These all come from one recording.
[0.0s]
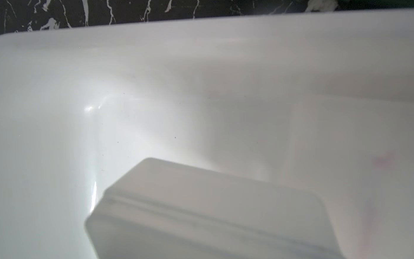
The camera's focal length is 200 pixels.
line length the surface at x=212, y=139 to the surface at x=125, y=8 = 11 cm
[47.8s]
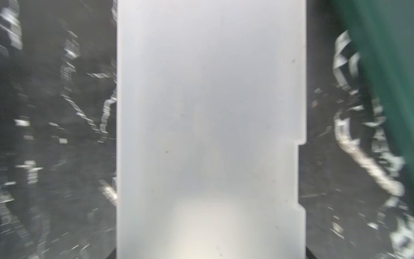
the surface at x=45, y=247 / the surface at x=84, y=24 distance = 16 cm
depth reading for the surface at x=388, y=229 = 13 cm
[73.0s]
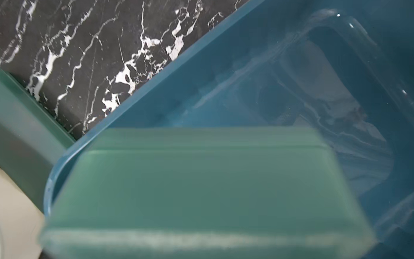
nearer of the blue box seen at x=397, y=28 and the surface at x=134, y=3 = The blue box seen at x=397, y=28
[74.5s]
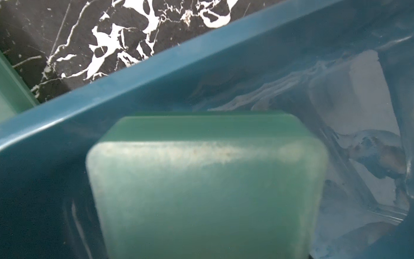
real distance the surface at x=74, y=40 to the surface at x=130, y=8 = 4 cm
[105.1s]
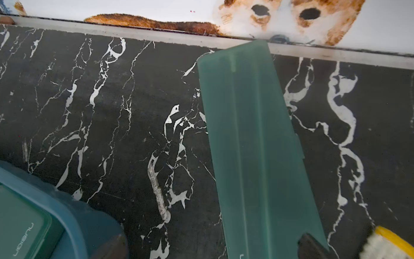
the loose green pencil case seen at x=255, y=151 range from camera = 16 cm
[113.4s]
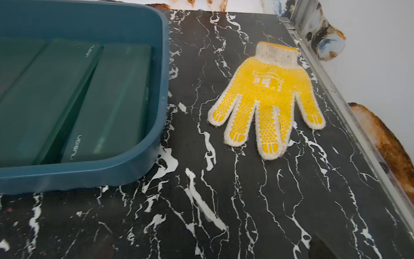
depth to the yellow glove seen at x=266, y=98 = 29 cm
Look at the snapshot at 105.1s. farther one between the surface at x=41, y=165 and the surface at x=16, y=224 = The surface at x=41, y=165
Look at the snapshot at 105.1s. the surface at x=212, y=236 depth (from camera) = 17 cm
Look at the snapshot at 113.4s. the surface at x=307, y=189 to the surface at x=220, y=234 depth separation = 3 cm
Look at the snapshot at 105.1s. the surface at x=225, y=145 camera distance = 16 cm
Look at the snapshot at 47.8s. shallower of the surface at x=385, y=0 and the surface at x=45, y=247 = The surface at x=385, y=0
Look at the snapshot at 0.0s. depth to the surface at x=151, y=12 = 15 cm
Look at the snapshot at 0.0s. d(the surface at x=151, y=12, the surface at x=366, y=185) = 18 cm
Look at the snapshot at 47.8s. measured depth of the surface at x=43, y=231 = 15 cm
